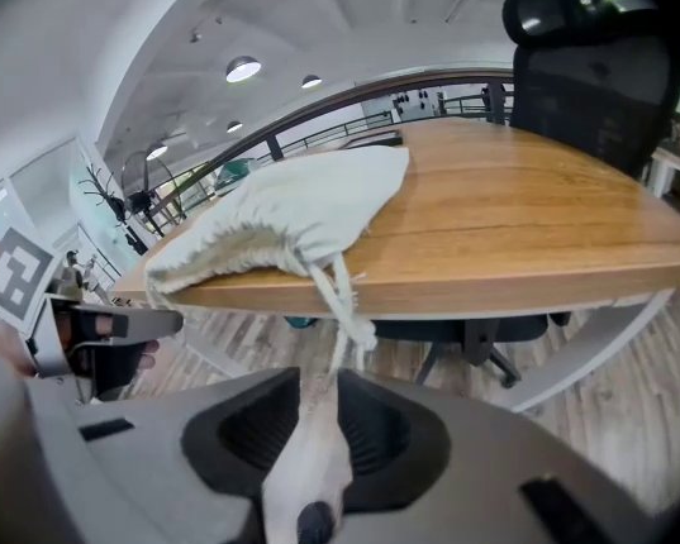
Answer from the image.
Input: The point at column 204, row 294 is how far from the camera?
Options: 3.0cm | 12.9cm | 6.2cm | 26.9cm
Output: 12.9cm
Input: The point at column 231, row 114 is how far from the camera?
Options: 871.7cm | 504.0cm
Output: 504.0cm
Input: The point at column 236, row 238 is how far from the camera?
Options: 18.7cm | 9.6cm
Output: 9.6cm
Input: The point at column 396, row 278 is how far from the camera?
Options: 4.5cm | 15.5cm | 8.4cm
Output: 8.4cm
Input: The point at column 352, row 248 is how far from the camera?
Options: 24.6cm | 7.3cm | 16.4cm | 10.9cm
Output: 10.9cm
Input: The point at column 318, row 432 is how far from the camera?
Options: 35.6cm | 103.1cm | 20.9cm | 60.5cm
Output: 60.5cm
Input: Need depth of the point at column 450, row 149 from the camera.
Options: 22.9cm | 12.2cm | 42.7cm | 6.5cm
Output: 22.9cm
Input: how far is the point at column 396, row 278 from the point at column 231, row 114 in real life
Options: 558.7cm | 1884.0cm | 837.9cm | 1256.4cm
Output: 837.9cm
